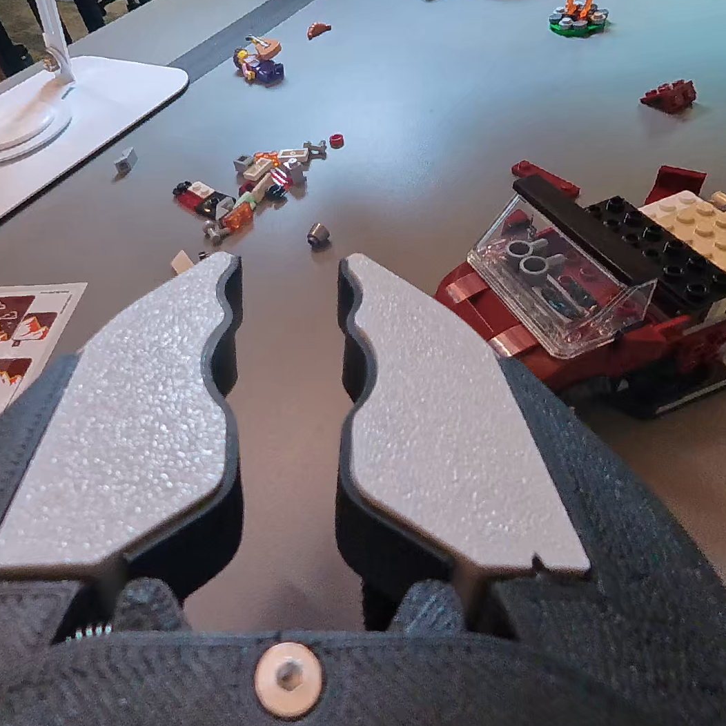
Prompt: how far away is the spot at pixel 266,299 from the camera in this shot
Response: 9.2 in

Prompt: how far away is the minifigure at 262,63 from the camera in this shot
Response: 14.1 in

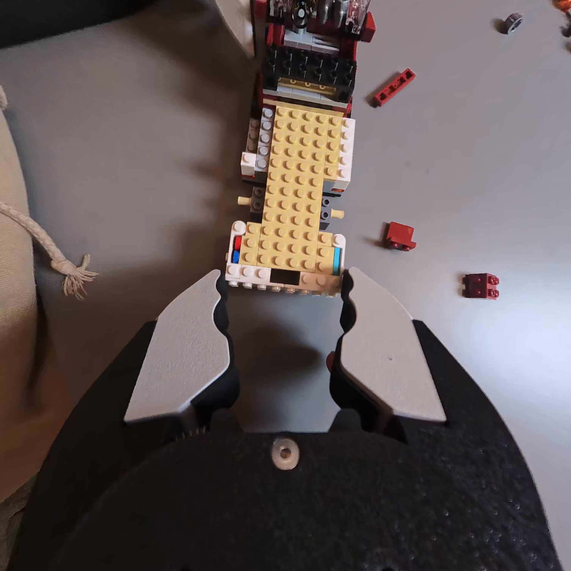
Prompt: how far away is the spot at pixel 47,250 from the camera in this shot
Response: 5.7 in

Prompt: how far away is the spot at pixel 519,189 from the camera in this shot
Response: 6.4 in

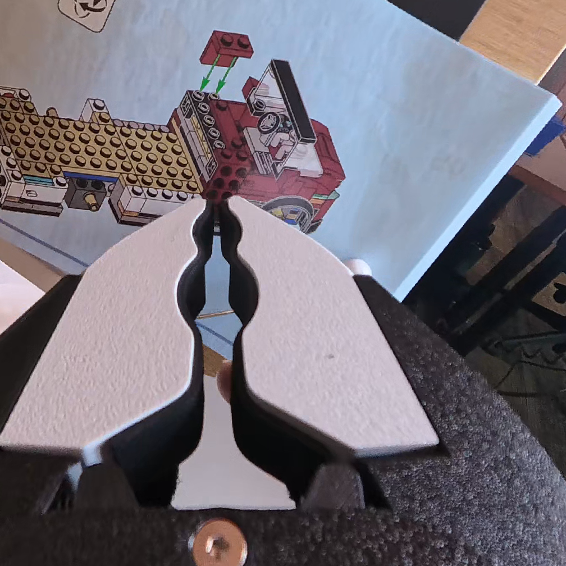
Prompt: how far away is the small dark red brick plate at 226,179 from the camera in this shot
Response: 5.6 in

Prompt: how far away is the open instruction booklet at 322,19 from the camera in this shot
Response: 4.9 in

